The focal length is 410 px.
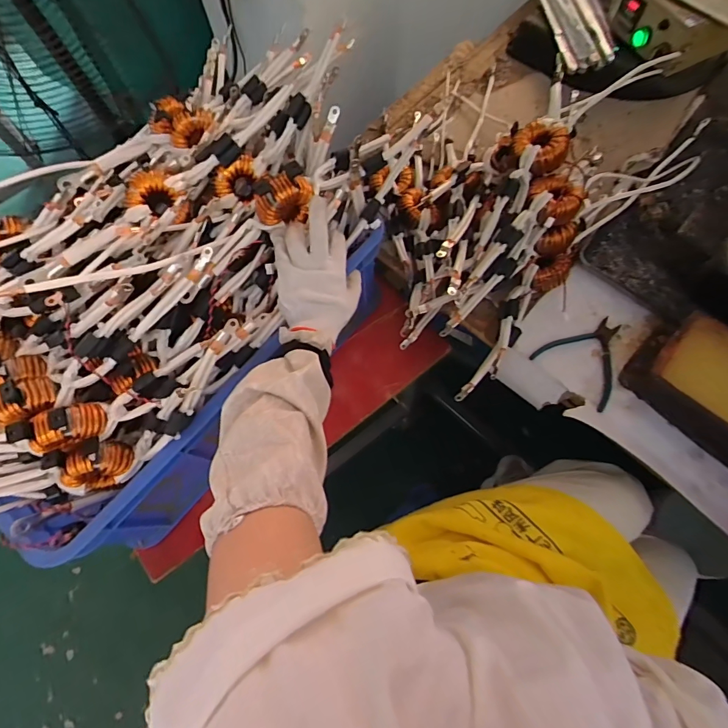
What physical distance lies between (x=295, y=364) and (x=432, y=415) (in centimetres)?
108.5

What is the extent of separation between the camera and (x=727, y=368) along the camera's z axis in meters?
0.59

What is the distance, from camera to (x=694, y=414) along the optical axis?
0.54 metres

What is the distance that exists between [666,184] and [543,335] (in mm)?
327

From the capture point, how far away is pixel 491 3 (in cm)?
103.3

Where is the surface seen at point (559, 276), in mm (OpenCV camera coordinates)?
(306, -137, 650)

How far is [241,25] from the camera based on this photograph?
4.126ft

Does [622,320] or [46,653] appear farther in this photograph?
[46,653]

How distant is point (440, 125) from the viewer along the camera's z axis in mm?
821

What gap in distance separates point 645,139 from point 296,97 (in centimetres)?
56.1

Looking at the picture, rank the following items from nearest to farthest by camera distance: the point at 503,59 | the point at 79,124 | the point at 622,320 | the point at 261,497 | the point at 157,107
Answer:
the point at 261,497 < the point at 157,107 < the point at 622,320 < the point at 503,59 < the point at 79,124

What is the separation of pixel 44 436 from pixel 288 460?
325 mm

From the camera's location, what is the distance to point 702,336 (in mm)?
582

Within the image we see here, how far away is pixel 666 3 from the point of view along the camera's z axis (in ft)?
2.35

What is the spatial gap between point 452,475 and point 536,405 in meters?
0.95

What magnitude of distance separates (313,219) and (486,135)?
50.6cm

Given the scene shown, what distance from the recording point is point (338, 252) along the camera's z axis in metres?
0.53

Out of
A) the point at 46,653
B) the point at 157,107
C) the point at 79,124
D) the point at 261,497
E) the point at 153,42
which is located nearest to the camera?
the point at 261,497

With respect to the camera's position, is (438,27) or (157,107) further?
(438,27)

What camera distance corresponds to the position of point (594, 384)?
61.8cm

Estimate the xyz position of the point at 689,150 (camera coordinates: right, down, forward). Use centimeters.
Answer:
(55.0, -36.1, 70.1)

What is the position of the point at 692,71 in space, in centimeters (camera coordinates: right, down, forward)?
(58.7, -52.2, 73.9)

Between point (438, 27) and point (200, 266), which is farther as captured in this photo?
point (438, 27)
